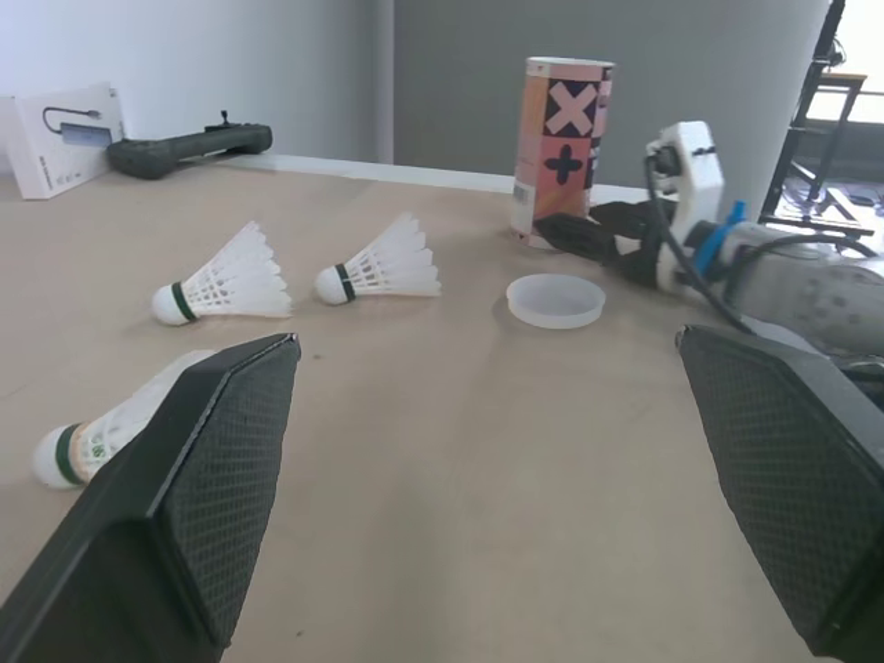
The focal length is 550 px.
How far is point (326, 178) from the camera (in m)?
0.658
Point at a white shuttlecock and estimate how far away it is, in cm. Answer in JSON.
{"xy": [241, 282], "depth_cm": 32.2}
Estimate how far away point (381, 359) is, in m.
0.302
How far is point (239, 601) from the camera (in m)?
0.070
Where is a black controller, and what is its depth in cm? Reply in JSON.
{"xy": [148, 159], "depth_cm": 59.4}
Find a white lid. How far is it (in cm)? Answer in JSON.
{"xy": [544, 300], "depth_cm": 37.1}
